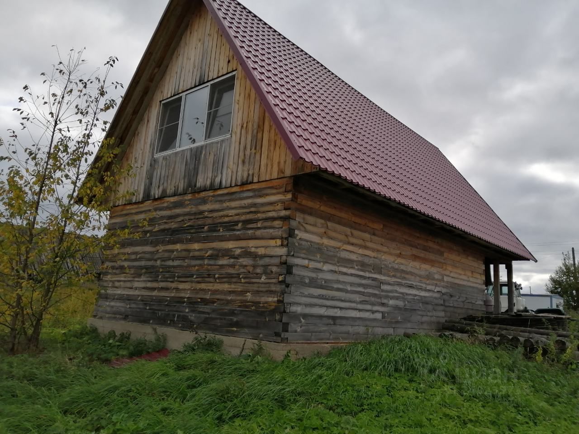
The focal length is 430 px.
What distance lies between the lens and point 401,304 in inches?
367

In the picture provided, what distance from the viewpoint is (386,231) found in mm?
8969

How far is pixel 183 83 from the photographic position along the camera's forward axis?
9.71 m

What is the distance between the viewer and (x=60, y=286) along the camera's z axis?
7.77 metres

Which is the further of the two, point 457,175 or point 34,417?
point 457,175

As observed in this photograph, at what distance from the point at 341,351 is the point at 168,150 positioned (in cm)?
588

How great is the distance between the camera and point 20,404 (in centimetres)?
486

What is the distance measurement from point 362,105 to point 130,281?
8040 millimetres

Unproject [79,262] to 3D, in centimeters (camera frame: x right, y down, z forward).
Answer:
(-381, 82, 784)

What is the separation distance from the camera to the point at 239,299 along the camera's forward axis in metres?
7.28

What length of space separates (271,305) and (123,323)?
170 inches

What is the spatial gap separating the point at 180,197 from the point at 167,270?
1.52 metres

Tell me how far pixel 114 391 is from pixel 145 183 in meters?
5.76

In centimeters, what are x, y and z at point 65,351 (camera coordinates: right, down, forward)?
(-400, 241, 771)

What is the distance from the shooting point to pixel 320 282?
23.9 ft

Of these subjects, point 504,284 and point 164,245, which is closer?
point 164,245

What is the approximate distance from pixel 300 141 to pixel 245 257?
87.0 inches

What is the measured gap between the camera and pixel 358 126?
10.4m

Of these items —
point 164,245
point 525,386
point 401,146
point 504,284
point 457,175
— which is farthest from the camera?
point 504,284

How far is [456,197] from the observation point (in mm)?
12797

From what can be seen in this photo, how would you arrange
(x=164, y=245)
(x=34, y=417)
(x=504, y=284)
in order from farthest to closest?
(x=504, y=284), (x=164, y=245), (x=34, y=417)

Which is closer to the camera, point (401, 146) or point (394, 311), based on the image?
point (394, 311)

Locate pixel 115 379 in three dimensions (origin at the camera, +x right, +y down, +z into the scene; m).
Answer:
(-2.14, 2.00, 5.32)
